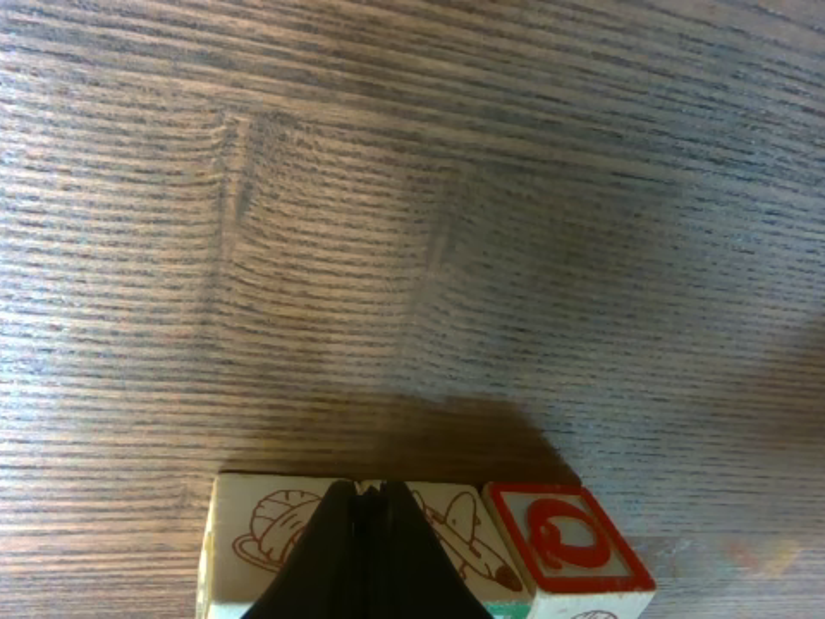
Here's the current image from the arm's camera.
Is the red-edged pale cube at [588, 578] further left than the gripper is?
No.
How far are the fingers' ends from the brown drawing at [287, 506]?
Approximately 2.2 centimetres.
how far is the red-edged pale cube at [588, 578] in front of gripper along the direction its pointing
Approximately 0.6 centimetres.
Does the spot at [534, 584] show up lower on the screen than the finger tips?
Yes.
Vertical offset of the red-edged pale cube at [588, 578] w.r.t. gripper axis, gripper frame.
Down 2.5 centimetres.
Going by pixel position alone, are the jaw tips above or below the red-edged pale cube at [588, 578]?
Above.
